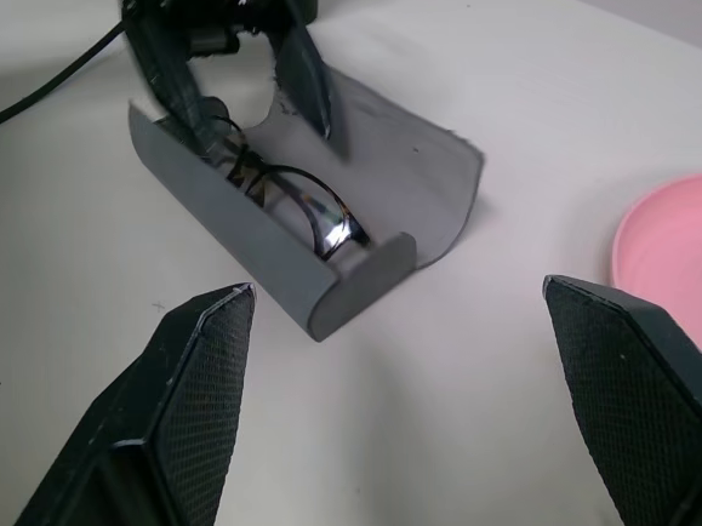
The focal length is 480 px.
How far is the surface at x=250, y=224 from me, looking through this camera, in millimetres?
That's 210mm.

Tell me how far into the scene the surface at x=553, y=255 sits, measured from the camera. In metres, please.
Roughly 0.234m.

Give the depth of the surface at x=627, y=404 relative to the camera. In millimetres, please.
71mm.

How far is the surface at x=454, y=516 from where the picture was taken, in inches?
Roughly 5.9in.

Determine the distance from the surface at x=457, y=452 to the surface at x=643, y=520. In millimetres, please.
About 101mm, straight-line.

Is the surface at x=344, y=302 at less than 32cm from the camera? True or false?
True.

